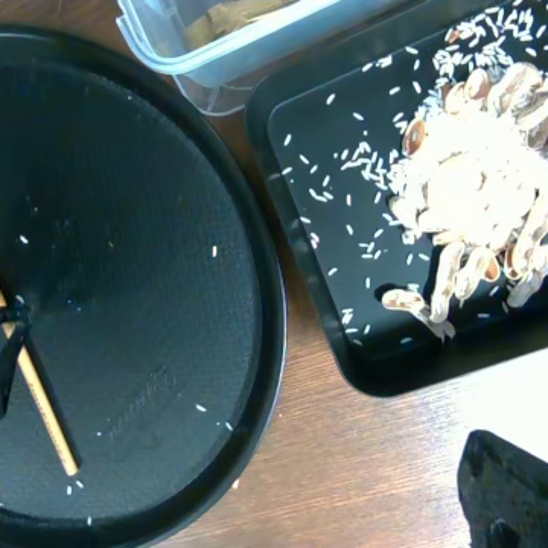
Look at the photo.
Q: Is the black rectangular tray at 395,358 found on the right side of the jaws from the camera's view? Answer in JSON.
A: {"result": true}
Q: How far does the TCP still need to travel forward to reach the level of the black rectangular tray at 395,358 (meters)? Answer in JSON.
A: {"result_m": 0.184}
